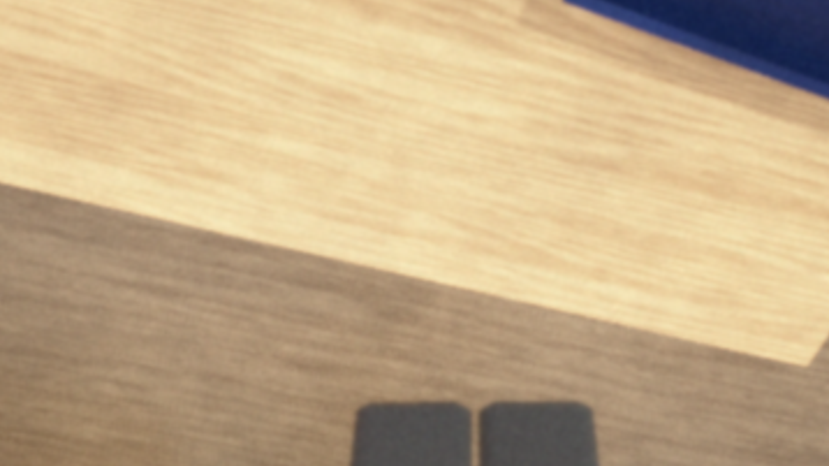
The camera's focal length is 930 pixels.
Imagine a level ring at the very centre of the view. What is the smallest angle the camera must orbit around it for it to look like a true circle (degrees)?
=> 38
